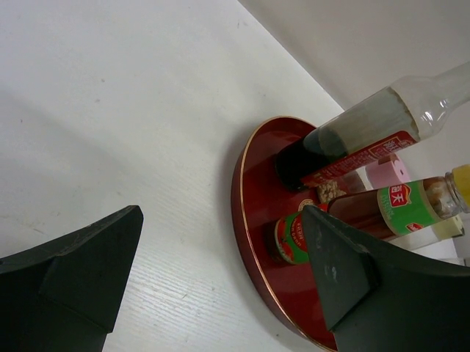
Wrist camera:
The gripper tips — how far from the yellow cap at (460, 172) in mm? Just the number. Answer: 172
